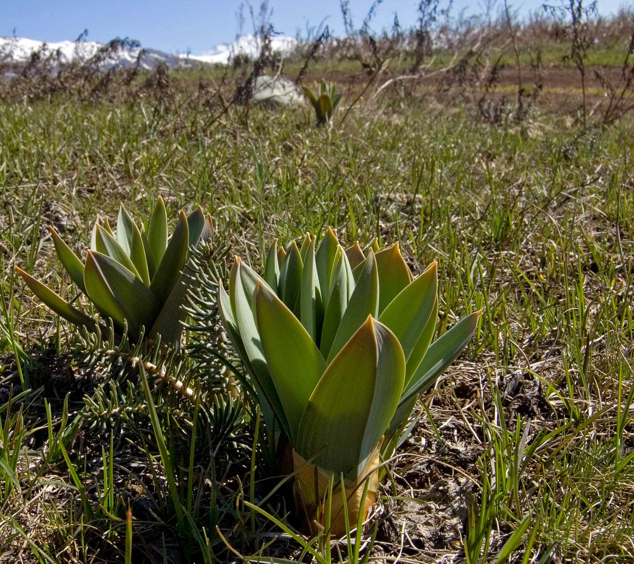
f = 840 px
Give the depth of the green pointed leaf @ (252, 335) relative to the camera. Round it.
roughly 60 cm
